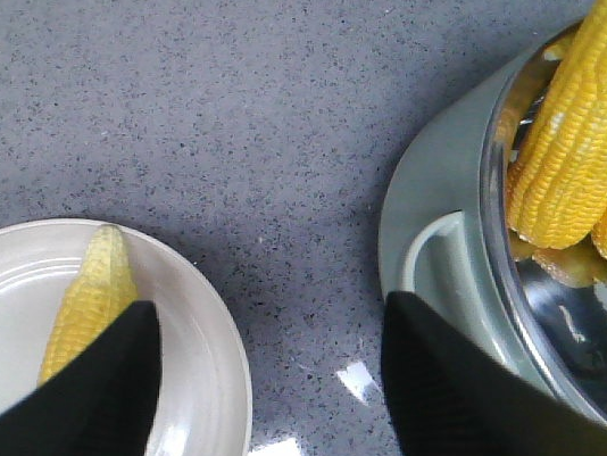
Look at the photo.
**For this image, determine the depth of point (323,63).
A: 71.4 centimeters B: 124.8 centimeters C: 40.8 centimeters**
C

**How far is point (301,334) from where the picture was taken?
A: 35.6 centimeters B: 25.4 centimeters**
A

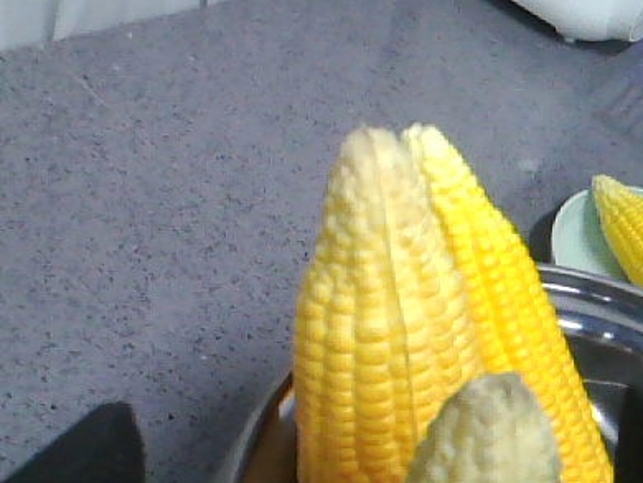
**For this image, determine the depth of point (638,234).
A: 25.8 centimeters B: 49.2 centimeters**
B

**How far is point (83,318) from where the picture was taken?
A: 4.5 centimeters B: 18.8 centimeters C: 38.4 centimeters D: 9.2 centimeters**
C

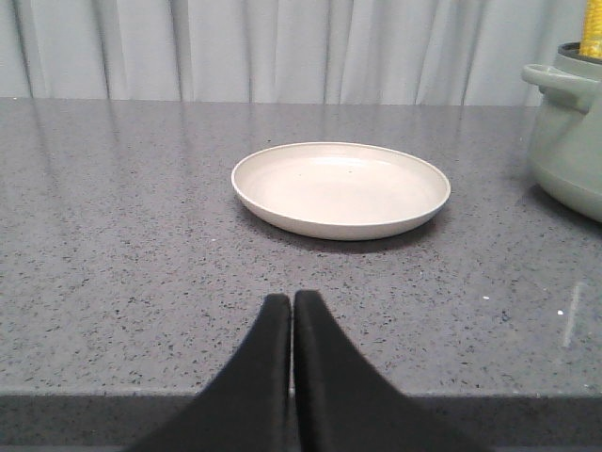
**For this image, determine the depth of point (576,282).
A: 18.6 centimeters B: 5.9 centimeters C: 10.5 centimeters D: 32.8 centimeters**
D

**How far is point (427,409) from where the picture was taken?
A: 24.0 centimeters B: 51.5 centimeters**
A

